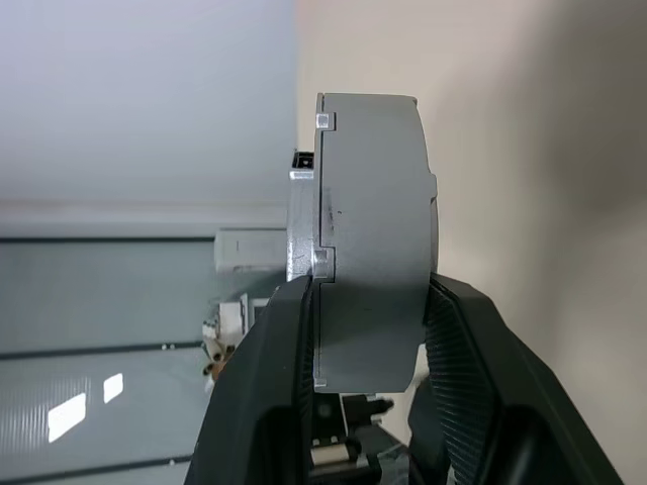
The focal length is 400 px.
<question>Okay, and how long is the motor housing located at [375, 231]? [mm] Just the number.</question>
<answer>79</answer>
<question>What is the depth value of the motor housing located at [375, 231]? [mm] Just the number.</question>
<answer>92</answer>
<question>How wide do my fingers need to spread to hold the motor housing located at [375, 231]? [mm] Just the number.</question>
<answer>36</answer>
